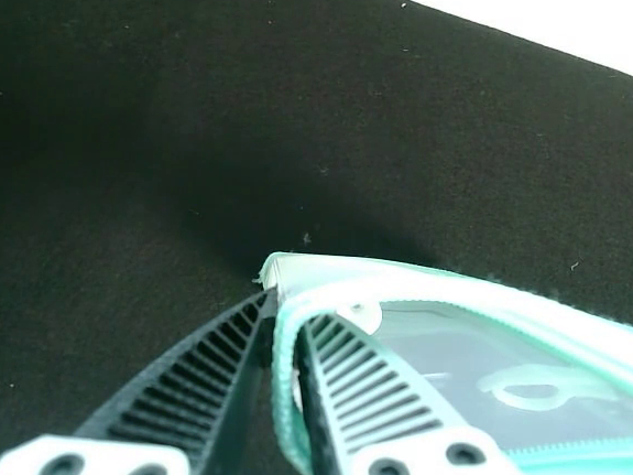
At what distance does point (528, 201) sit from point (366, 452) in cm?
22.4

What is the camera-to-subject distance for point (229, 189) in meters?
0.244

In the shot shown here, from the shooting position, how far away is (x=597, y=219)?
0.893 feet

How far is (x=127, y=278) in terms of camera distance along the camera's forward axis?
23.4cm

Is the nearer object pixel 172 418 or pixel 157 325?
pixel 172 418

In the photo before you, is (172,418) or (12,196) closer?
(172,418)

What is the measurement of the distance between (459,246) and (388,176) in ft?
0.172

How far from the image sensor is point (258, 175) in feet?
0.808

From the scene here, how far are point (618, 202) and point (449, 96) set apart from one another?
11.0 centimetres

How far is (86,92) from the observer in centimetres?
23.4

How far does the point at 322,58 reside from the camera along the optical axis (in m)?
0.249

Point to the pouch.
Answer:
(505, 375)

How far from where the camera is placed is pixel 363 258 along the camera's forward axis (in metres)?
0.255

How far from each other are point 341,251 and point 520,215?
0.322 feet

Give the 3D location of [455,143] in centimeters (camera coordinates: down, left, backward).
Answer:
(-4.9, -7.2, -26.1)

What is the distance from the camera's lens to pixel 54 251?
0.758 feet

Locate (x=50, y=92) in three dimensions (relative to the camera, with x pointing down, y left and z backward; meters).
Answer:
(-0.068, 0.124, -0.233)
